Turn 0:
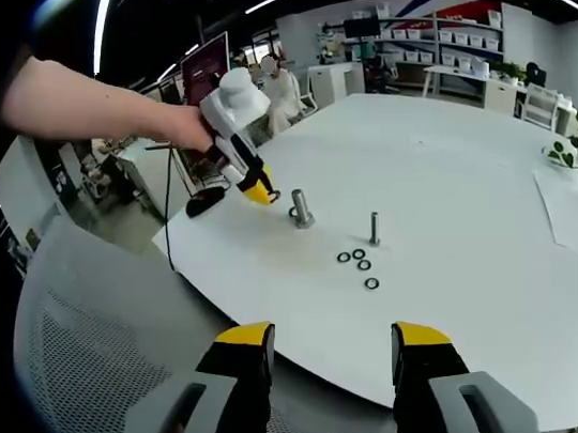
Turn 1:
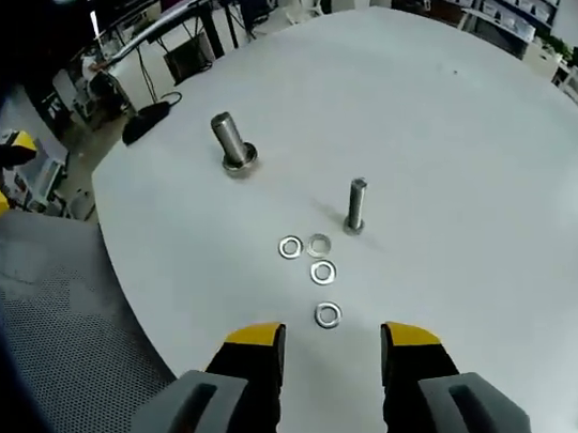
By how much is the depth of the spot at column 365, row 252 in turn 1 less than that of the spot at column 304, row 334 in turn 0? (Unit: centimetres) 8.4
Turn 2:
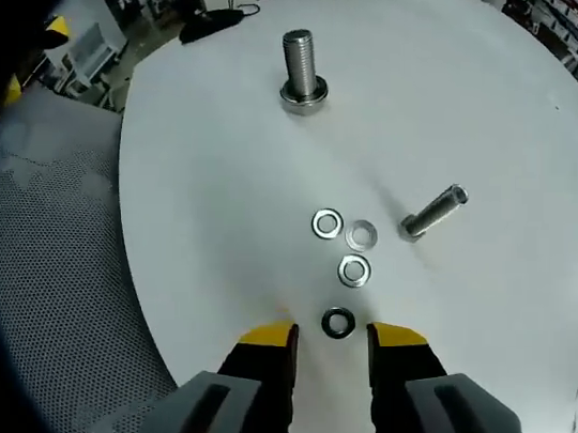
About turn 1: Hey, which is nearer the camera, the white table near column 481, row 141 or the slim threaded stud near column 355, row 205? slim threaded stud
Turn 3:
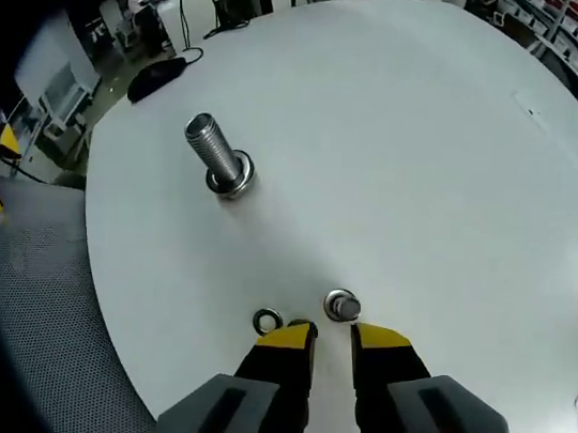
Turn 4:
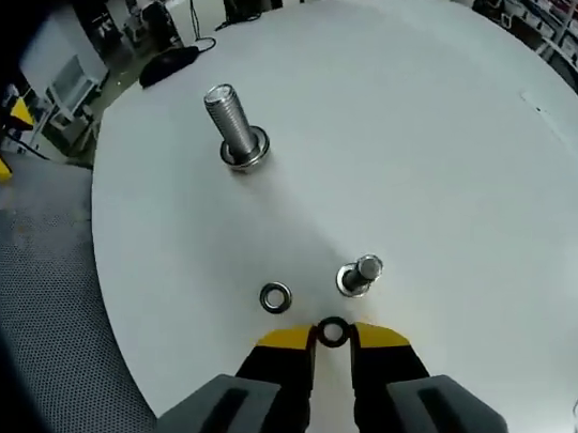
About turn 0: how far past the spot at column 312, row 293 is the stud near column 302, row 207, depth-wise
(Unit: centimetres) 7.6
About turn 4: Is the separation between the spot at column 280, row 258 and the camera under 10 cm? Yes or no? no
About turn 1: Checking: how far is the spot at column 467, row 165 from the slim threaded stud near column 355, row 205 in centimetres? 15.6
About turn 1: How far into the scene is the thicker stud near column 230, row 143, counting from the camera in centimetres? 19.1
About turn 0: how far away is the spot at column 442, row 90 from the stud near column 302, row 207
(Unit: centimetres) 561.2
